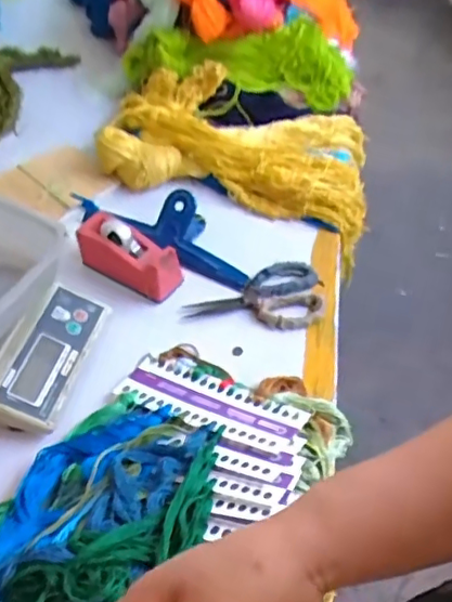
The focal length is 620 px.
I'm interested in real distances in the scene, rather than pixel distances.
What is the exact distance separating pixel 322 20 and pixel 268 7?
0.199m

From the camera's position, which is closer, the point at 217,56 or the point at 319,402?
the point at 319,402

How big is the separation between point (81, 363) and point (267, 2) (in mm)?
743

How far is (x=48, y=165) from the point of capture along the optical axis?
110.2cm

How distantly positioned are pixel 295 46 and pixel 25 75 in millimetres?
541

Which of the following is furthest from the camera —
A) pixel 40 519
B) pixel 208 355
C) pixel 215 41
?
pixel 215 41

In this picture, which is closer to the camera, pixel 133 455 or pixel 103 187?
pixel 133 455

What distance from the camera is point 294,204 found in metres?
1.031

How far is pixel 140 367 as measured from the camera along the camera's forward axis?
82.7 centimetres

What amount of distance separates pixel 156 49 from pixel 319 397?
2.447 feet

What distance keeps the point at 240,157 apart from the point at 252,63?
25.2 cm

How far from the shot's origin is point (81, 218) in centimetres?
105.2

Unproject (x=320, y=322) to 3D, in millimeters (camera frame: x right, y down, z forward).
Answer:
(136, 31, 888)

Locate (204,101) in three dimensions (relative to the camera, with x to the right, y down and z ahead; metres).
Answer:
(-0.037, -0.362, 1.183)

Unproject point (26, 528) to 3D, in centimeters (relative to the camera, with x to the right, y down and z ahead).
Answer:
(-20.9, 24.1, 65.0)

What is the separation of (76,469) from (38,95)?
893mm

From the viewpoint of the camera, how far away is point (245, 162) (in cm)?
105.8

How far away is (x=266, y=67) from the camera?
3.947ft

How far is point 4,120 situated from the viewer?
1216 millimetres

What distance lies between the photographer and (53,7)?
1539 mm

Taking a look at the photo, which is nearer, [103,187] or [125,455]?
[125,455]

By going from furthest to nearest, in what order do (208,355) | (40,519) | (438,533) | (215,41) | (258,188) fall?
(215,41) → (258,188) → (208,355) → (40,519) → (438,533)

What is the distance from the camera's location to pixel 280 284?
922mm
